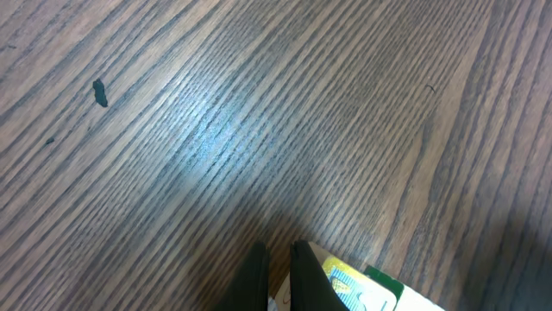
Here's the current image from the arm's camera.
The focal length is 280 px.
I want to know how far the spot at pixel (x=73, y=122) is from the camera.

About 119 millimetres

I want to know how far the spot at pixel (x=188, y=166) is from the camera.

About 123 millimetres

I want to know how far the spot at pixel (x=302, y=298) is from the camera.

About 63 millimetres

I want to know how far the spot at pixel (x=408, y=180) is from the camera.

About 135 millimetres

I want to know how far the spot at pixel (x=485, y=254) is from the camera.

About 135 millimetres

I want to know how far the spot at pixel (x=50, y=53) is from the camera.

About 122 millimetres

